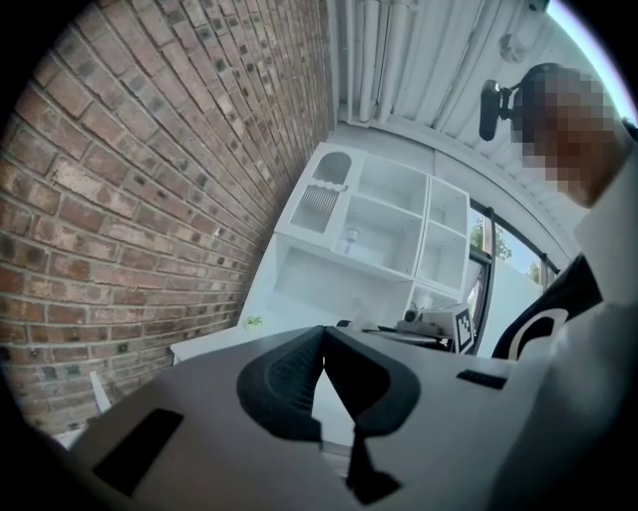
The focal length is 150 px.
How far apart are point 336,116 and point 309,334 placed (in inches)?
71.76

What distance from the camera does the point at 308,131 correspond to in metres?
0.87

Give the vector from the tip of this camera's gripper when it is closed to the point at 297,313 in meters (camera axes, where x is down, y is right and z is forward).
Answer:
(0.317, -0.157, 0.790)

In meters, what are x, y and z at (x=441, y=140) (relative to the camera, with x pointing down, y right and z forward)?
(-1.136, 1.185, 1.038)

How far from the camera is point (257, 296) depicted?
746mm

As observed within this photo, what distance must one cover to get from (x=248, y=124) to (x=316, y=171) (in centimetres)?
43.2

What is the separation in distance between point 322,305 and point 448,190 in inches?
42.22

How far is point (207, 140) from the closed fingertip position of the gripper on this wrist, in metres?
0.59

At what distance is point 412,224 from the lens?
745 mm

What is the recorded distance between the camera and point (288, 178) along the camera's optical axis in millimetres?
897

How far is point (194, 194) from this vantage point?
37.8 cm

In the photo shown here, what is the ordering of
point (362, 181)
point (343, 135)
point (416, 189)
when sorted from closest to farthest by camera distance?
point (416, 189), point (362, 181), point (343, 135)

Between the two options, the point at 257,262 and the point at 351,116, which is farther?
the point at 351,116

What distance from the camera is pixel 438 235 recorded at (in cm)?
72.9

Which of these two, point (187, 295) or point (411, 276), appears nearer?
point (187, 295)

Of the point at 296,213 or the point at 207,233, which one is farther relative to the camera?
the point at 296,213

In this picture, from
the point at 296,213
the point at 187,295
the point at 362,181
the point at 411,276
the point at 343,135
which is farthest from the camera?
the point at 343,135

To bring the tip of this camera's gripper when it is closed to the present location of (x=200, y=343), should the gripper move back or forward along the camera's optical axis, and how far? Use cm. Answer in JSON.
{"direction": "forward", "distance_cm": 28.1}

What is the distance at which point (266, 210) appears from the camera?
80.9 cm

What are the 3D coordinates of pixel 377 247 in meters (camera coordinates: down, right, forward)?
(-0.048, 0.346, 0.901)

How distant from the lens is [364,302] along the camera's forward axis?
0.88 m

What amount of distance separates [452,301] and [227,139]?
1.19 metres

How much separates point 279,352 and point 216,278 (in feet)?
2.31

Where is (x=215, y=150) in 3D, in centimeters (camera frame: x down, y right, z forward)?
(-34.7, -34.9, 37.9)

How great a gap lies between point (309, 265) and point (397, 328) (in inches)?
30.20

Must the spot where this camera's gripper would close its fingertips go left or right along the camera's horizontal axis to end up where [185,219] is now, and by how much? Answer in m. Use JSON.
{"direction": "left", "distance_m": 0.440}

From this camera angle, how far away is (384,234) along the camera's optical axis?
2.987ft
